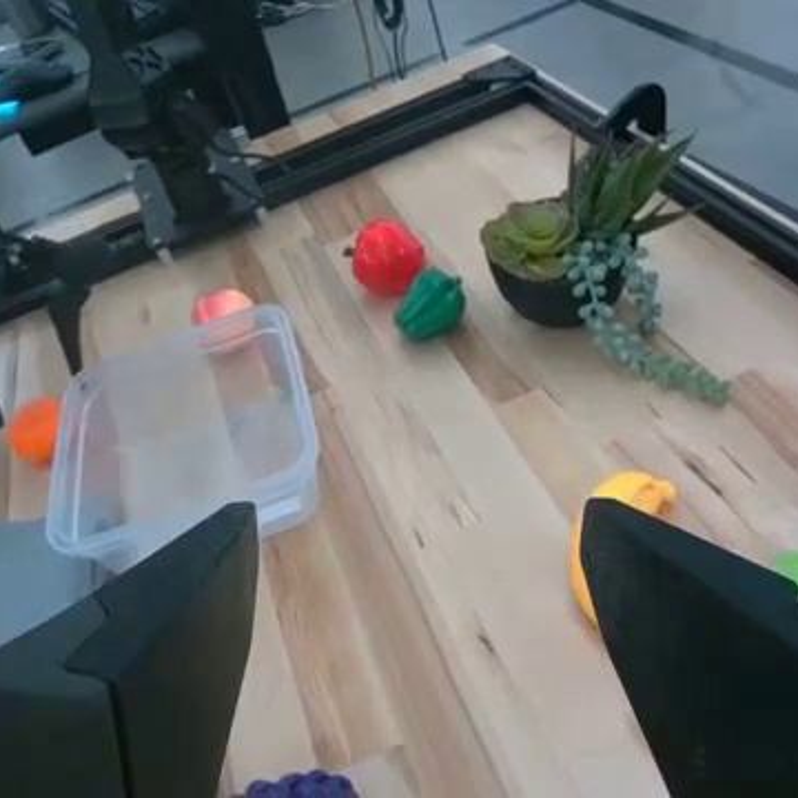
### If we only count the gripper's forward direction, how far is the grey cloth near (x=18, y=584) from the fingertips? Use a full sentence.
For the fingertips to be even with the grey cloth near (x=18, y=584), the arm must advance 29.7 cm.

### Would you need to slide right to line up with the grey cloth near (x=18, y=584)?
No

